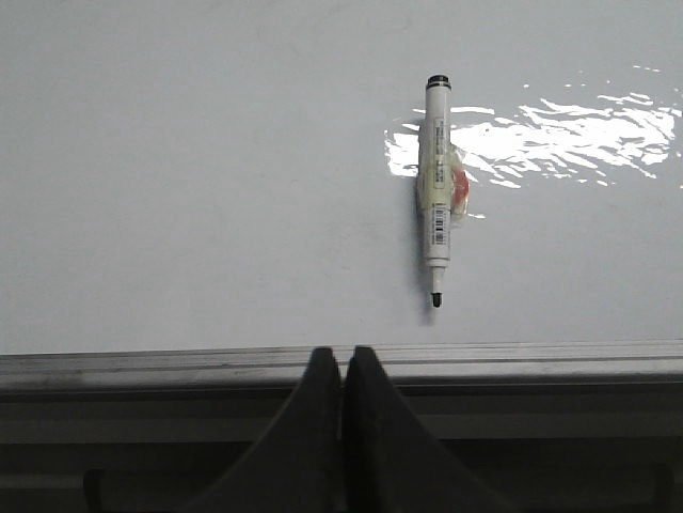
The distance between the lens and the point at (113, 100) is 35 centimeters.
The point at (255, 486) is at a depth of 7 centimeters.
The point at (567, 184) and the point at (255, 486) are 30 centimeters apart.
